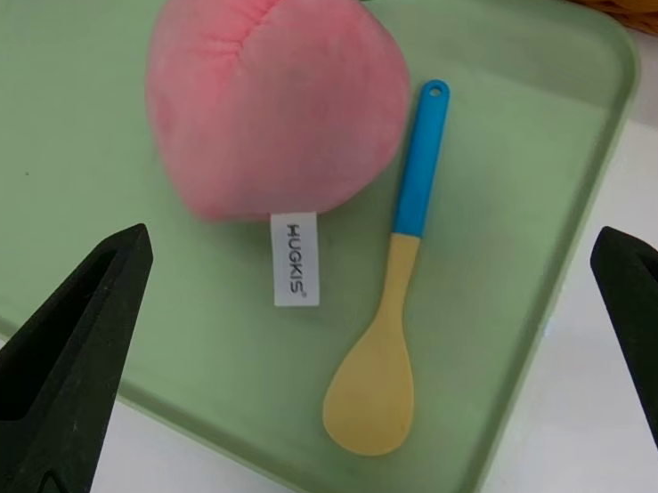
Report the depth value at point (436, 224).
Approx. 29 centimeters
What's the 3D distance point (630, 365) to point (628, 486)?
Approx. 19 centimeters
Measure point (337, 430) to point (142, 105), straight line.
Approx. 21 centimeters
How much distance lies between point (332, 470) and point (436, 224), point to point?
Approx. 13 centimeters
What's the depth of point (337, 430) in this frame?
Approx. 27 centimeters
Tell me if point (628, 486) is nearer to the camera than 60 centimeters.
Yes
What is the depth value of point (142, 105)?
Approx. 33 centimeters
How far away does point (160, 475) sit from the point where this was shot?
Approx. 28 centimeters
